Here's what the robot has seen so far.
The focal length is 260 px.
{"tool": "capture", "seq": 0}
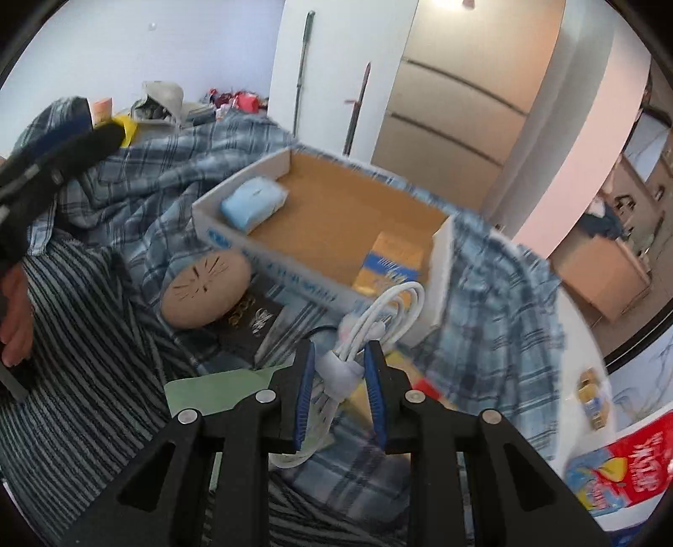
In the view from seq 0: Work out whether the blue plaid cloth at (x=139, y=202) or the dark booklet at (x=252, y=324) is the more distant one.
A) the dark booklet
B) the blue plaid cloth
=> B) the blue plaid cloth
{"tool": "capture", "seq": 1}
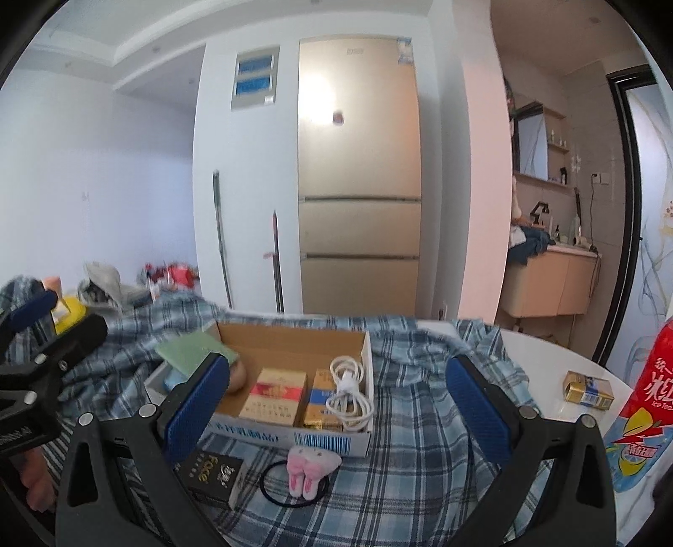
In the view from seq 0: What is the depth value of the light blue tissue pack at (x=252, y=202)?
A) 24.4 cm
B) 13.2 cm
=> A) 24.4 cm
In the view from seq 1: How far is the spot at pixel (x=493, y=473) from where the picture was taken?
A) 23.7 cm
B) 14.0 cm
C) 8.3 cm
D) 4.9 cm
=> B) 14.0 cm
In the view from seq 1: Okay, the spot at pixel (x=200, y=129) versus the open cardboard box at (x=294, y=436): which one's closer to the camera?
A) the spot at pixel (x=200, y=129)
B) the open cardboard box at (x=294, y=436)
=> B) the open cardboard box at (x=294, y=436)
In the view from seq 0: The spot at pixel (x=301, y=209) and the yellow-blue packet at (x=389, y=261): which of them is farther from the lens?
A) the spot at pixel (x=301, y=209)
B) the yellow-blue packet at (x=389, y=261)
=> A) the spot at pixel (x=301, y=209)
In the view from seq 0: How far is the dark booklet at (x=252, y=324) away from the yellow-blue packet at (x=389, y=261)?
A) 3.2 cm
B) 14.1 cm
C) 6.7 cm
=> B) 14.1 cm
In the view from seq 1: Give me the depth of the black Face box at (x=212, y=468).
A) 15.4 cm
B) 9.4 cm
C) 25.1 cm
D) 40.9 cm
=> A) 15.4 cm
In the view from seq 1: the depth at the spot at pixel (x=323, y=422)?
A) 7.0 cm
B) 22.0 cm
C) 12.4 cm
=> B) 22.0 cm
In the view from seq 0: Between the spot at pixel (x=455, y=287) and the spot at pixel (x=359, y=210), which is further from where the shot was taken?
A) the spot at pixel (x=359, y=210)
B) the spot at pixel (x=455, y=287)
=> A) the spot at pixel (x=359, y=210)
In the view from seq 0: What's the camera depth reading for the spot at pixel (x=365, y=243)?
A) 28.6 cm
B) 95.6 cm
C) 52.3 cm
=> A) 28.6 cm
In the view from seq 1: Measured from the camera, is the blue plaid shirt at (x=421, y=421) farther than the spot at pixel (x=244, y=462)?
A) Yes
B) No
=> A) Yes
